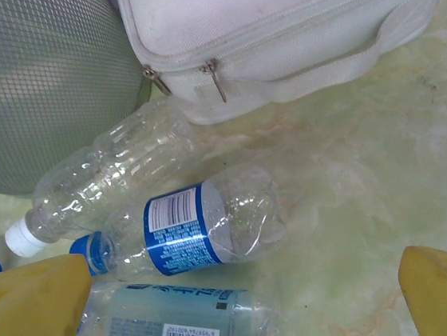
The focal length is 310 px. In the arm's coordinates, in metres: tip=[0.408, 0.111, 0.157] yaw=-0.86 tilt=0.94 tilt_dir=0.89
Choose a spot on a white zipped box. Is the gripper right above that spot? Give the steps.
White zipped box: at (275, 24)
Where the gripper would land: (294, 288)
Offset right in the image ≈ 0.014 m (as if seen from straight overhead; perspective puts the point's pixel left of the landing spot)
Offset up in the image ≈ 0.149 m
Image right, in the arm's axes = (cos(yaw), sin(yaw)) = (cos(-0.86), sin(-0.86)) = (0.652, -0.758)
Image up, in the arm's axes = (-sin(yaw), cos(yaw)) = (0.758, 0.652)
Move = offset right × image right + offset up × image up = 0.014 × (0.652, -0.758) + 0.149 × (0.758, 0.652) = (0.122, 0.087) m
Goal = tip + move = (0.408, 0.111) + (0.122, 0.087) = (0.530, 0.198) m
Length of the move = √(0.122² + 0.087²) = 0.150 m
Lined up (within 0.02 m)? 0.150 ≥ 0.02, so no
